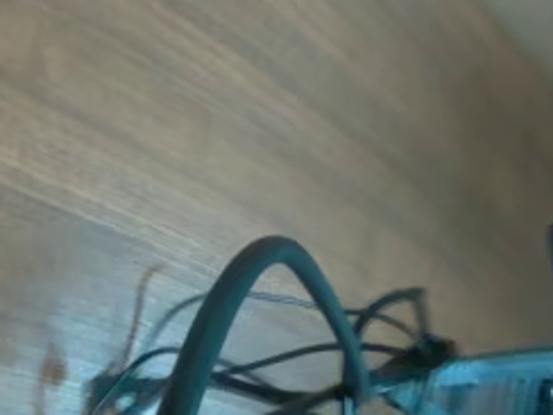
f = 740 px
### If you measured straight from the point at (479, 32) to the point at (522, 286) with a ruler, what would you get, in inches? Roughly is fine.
11 in

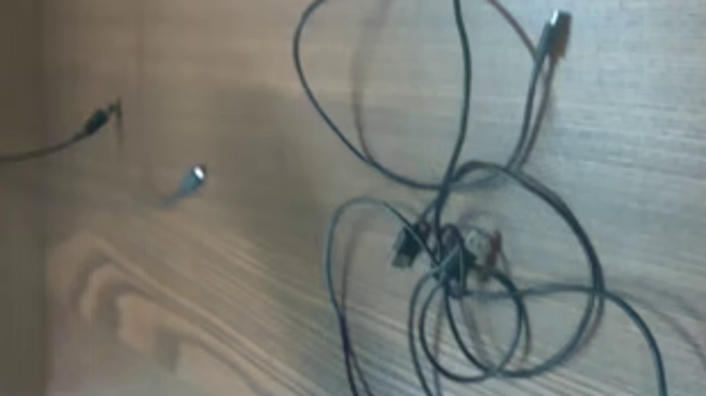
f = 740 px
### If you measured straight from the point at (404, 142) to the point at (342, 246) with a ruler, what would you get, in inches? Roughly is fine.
4 in

